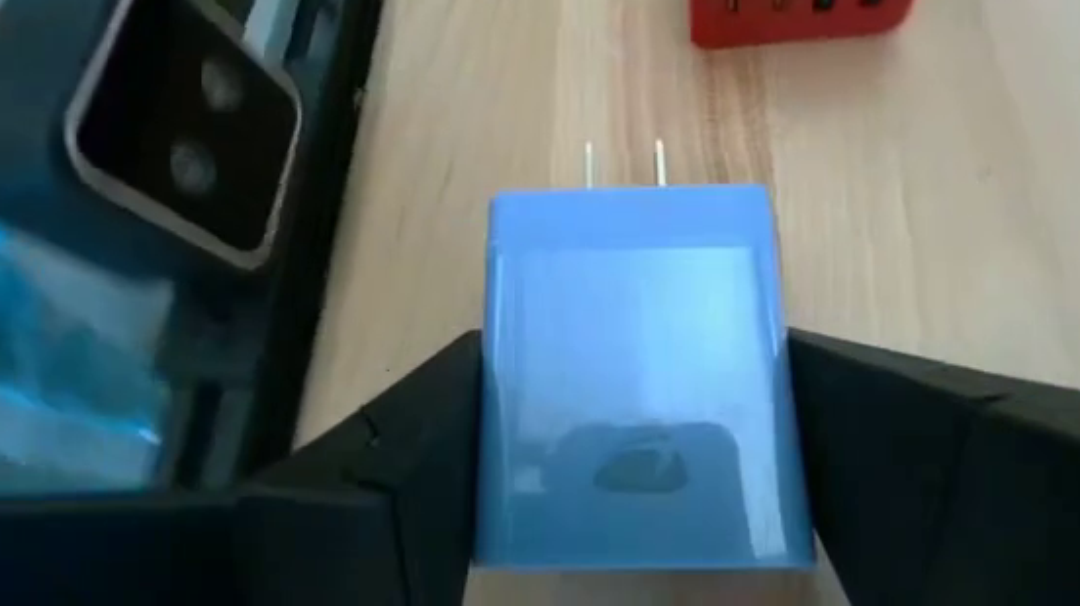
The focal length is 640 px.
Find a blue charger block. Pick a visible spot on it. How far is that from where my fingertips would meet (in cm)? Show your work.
Where the fingertips would meet: pixel (636, 360), depth ≈ 10.9 cm
Blue charger block: pixel (634, 393), depth ≈ 9.0 cm
Forward = object depth − fingertip depth = 9.0 − 10.9 = -1.9 cm
Right of the fingertips ≈ -0.2 cm
Down from the fingertips ≈ 0.2 cm
Distance = √(forward² + right² + down²) = √((-1.9)² + (-0.2)² + 0.2²) = 1.9 cm
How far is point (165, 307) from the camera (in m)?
0.135
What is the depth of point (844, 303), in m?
0.118
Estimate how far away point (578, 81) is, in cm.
14.9
